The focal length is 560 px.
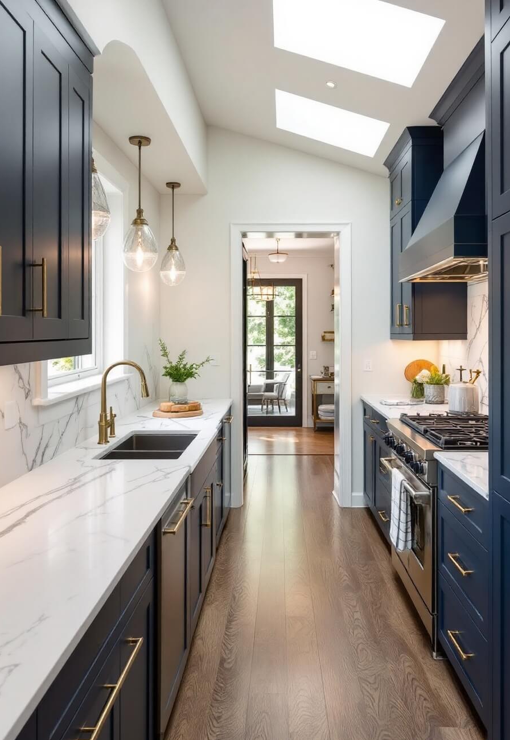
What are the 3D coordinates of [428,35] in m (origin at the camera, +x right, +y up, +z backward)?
(0.85, 1.65, -2.72)

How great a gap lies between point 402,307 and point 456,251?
151cm

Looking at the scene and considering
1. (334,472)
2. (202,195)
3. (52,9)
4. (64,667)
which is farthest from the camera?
(334,472)

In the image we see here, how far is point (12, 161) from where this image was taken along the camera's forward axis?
52.0 inches

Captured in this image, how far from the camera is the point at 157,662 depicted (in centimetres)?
172

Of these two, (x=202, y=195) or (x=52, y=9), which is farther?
(x=202, y=195)

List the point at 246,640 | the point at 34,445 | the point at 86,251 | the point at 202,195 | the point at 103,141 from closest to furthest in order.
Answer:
the point at 86,251, the point at 34,445, the point at 246,640, the point at 103,141, the point at 202,195

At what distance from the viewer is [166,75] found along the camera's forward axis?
283cm

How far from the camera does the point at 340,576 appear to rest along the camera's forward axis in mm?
3345

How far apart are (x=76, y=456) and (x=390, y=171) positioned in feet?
10.8

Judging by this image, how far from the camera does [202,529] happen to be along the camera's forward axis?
2.75 m

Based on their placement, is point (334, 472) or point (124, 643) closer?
point (124, 643)

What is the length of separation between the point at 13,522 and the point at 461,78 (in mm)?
2968

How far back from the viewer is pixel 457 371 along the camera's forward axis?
401cm

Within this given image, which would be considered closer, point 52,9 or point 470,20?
point 52,9

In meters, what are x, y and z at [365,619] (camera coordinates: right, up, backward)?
(0.56, -1.26, -2.83)

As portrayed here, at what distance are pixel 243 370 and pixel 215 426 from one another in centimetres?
145

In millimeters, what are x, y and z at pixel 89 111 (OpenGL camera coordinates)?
(-556, 865, -1868)

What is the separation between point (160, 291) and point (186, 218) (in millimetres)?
634

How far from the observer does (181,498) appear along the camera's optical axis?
6.96 feet

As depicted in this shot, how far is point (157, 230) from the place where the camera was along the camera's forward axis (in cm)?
453

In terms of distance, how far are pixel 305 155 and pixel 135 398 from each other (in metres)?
2.39

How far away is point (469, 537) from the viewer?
2.04m
